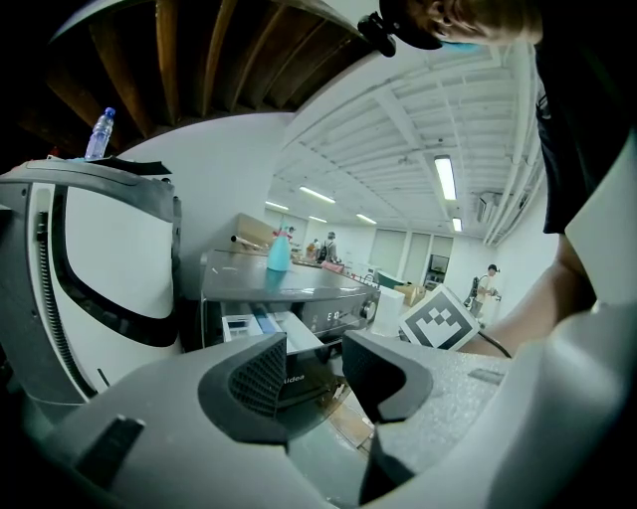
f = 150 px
How far into the scene is the machine at (298, 289), counting from the camera?
A) 8.2 inches
B) 15.3 inches
B)

Depth-wise, the point at (316, 137) or the point at (329, 349): which comes first?
A) the point at (316, 137)
B) the point at (329, 349)
B)

Quick one: the point at (392, 283) nearer the lens than the point at (241, 147)?
A) Yes
B) No
B)

What's the camera's distance to the point at (198, 162)?
A) 42.7 inches
B) 9.8 inches
C) 26.2 inches
D) 16.0 inches
A)

How far is the point at (403, 124) from where the picture was taken?
A) 47.6 inches
B) 26.2 inches
A)

